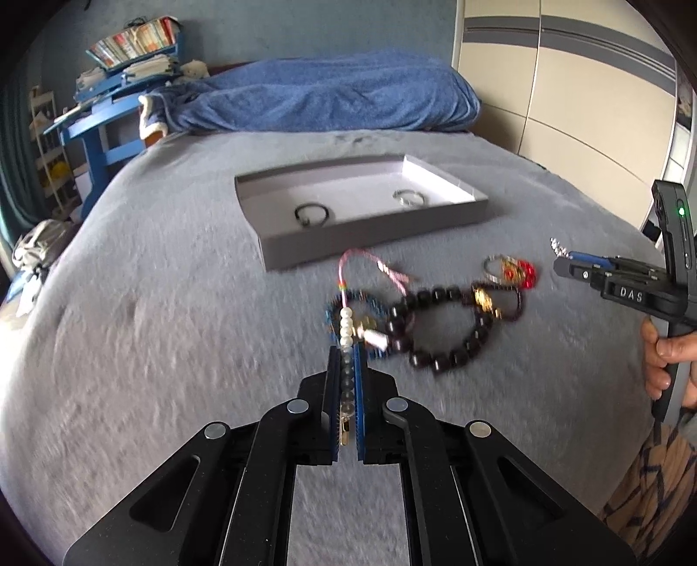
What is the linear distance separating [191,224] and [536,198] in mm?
632

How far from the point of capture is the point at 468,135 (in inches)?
36.89

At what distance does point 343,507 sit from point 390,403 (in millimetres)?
80

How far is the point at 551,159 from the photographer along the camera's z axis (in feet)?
3.411

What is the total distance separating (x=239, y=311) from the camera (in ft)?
0.643

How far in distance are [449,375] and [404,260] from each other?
0.407 feet

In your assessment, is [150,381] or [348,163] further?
[348,163]

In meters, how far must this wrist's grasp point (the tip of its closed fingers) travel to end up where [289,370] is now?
0.052

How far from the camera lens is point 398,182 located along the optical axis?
401 millimetres

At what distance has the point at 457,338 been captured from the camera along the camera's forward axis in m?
0.186

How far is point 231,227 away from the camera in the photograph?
287 millimetres

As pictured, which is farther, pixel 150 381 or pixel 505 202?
pixel 505 202

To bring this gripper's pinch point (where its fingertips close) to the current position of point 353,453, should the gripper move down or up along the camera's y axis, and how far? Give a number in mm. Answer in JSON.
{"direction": "down", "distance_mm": 53}

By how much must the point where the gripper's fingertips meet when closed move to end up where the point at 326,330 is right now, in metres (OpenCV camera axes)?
(-0.016, -0.005, 0.057)

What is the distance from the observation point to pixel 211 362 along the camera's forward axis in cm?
16.0

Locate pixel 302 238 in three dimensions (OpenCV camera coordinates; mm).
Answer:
(-38, -41, 216)

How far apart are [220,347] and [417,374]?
13.5 cm

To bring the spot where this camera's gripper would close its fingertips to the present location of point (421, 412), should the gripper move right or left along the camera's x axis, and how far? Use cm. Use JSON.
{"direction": "right", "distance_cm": 2.1}

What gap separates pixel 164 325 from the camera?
0.177 metres

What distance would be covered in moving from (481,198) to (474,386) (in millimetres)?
242

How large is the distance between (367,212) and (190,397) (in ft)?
0.901

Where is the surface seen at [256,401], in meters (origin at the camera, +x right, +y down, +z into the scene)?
(-0.055, 0.067, 0.143)

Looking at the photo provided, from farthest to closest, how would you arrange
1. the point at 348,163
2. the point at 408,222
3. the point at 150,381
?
the point at 348,163
the point at 408,222
the point at 150,381

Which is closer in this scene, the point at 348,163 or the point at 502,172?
the point at 348,163

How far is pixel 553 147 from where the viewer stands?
99.5cm

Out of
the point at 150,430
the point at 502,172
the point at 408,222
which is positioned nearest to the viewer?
the point at 150,430

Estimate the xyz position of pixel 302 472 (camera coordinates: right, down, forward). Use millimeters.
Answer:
(-24, 95, 113)
